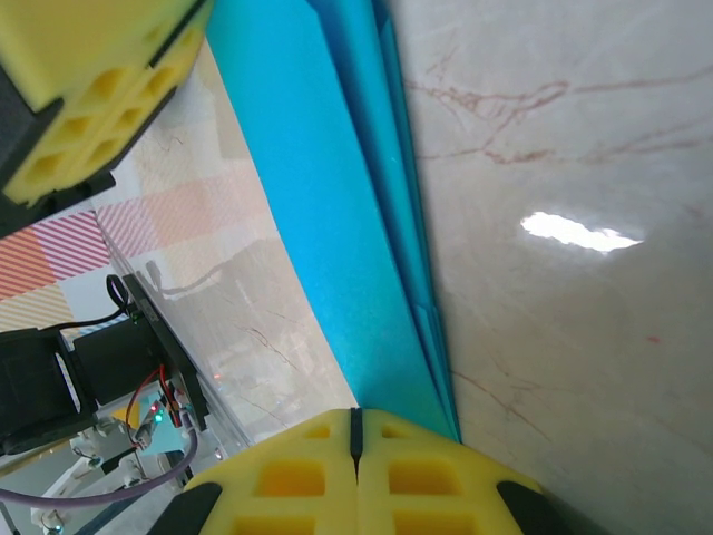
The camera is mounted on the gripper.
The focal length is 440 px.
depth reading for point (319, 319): 4 in.
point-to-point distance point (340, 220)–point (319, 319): 1 in.
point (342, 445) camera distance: 3 in.
